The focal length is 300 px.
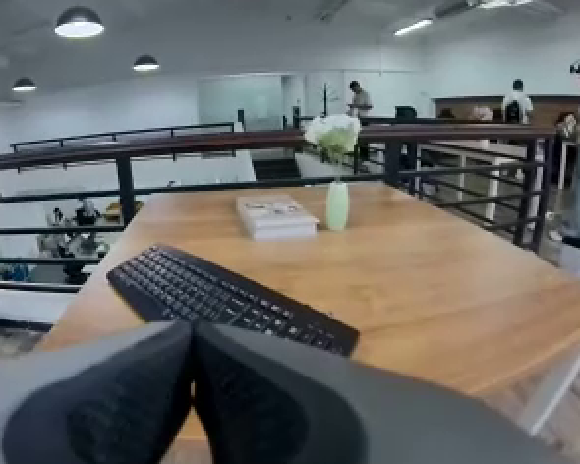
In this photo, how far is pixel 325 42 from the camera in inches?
221.70

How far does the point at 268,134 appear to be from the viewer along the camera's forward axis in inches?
49.94

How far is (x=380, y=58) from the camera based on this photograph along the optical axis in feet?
20.036

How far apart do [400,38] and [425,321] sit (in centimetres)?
741.6

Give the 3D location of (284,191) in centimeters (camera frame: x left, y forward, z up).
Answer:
(2.0, 119.4, 15.9)

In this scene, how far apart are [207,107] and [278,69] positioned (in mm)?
1715

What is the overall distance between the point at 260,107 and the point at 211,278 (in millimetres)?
6332

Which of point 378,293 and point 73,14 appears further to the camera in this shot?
point 73,14

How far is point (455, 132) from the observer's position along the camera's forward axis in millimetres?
1479

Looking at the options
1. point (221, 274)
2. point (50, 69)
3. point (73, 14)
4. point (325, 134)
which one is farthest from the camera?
point (50, 69)

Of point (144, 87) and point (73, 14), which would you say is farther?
point (144, 87)

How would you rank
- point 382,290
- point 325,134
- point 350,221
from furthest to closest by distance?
point 350,221
point 325,134
point 382,290

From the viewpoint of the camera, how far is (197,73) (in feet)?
17.316

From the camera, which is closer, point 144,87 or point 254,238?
point 254,238

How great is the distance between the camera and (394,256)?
69.3cm

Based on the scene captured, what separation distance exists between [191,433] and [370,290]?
387mm

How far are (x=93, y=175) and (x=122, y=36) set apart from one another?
3086 millimetres

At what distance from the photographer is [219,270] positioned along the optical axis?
0.517 metres

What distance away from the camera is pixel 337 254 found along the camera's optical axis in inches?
27.49

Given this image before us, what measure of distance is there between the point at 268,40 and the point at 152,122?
3.028 m

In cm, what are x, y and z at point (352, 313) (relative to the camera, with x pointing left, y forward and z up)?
(-10.4, 50.3, -13.2)

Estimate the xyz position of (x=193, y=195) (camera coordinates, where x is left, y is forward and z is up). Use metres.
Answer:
(0.372, 1.114, 0.138)

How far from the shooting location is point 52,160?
1.044 metres
